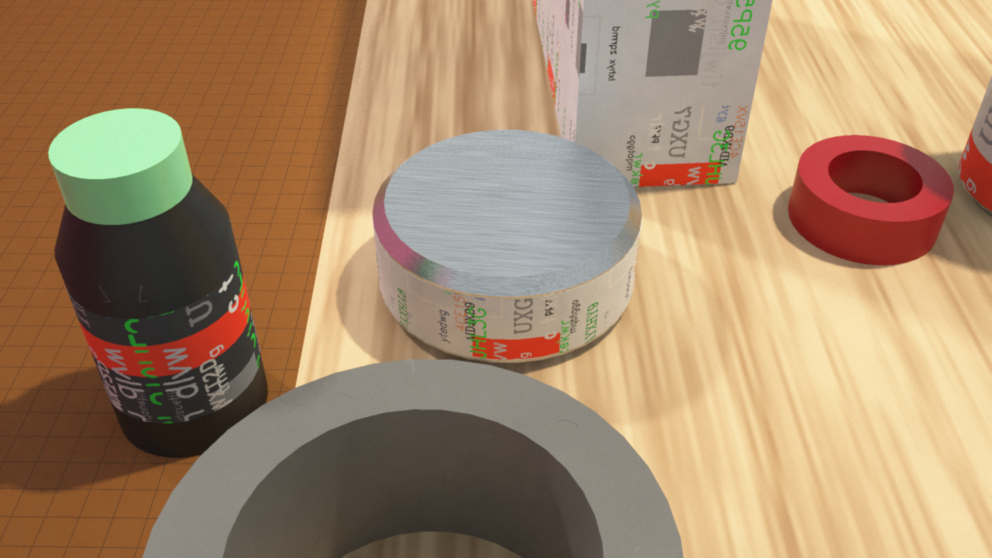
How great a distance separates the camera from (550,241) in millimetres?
290

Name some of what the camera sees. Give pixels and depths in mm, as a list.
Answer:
- bottle [155, 283]: 233 mm

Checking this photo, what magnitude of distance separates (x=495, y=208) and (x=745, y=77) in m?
0.107

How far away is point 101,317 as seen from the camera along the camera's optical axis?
0.240m

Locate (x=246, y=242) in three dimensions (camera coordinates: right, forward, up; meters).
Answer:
(-0.088, 0.346, 0.013)

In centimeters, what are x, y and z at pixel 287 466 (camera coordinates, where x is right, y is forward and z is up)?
(-4.6, 21.5, -4.1)

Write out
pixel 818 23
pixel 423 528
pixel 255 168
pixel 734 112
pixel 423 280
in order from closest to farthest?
pixel 423 528 → pixel 423 280 → pixel 734 112 → pixel 255 168 → pixel 818 23

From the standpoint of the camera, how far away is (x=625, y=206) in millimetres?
303

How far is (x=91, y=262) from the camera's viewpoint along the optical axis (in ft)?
0.759

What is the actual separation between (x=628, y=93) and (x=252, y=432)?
18.8 centimetres

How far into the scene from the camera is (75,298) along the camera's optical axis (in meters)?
0.241

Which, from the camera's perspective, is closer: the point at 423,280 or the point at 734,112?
the point at 423,280

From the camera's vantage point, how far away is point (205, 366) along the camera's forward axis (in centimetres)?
25.6

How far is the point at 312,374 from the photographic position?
0.297 meters

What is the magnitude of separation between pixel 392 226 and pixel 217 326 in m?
0.065

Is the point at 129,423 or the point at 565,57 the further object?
the point at 565,57

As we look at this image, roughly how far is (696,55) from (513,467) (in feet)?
0.567

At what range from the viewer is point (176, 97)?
42.0 cm
